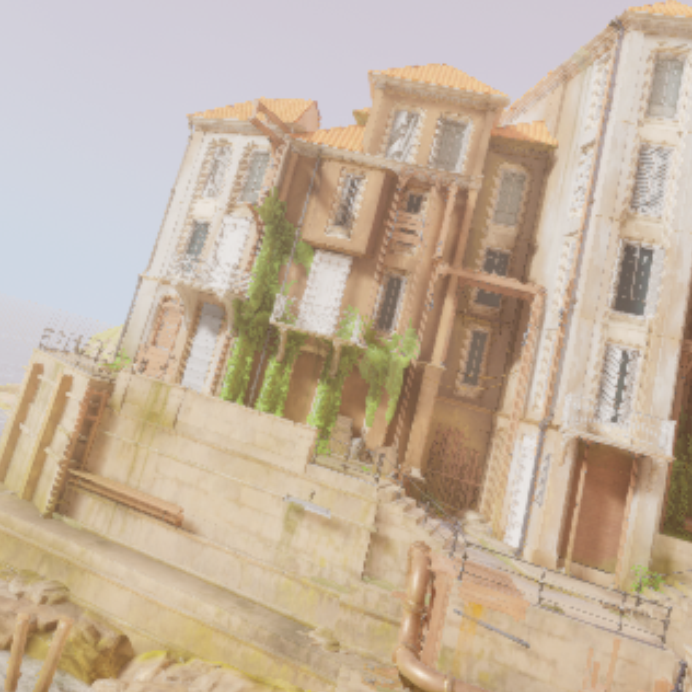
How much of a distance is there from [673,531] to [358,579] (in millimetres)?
10987

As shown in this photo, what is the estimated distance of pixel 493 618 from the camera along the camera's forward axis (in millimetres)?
20270

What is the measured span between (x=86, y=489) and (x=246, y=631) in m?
8.17

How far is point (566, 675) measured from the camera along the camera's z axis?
2008cm

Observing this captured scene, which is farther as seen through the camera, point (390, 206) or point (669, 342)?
point (390, 206)

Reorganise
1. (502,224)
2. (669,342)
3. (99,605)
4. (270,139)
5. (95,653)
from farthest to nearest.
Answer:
1. (502,224)
2. (270,139)
3. (669,342)
4. (99,605)
5. (95,653)

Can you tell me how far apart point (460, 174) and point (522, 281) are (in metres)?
5.49

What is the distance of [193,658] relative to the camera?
74.1 feet

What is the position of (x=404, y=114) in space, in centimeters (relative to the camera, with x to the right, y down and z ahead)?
(268, -1080, 3136)

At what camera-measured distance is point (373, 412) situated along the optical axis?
3011 cm

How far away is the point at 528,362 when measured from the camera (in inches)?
1146

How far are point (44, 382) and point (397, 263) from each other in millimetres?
16040

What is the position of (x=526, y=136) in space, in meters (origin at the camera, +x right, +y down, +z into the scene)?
(8.31, -9.83, 32.01)

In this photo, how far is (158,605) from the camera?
23346mm

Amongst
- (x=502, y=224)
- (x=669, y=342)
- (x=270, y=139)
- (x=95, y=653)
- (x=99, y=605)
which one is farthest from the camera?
(x=502, y=224)

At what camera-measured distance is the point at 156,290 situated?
32.9 metres

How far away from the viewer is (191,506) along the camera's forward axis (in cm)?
2569

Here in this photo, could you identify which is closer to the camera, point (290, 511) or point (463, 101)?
point (290, 511)

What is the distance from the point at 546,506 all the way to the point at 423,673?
26.8 ft

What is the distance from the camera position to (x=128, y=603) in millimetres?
23593

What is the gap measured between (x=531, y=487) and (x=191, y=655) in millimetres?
12244

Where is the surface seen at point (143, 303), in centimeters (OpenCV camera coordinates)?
(-973, -219, 3298)
